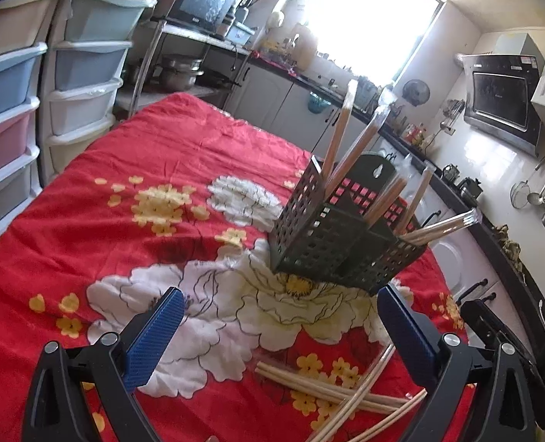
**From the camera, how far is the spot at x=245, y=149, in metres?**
Approximately 0.466 m.

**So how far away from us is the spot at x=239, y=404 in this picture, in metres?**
Looks like 0.139 m.

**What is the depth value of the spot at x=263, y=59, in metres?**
The camera is 1.556 m from the spot at x=263, y=59.

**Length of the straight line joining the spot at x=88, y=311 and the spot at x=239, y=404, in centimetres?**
~13.7 cm

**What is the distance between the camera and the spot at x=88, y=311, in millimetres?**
134 mm.

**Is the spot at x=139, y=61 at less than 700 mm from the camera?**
nope

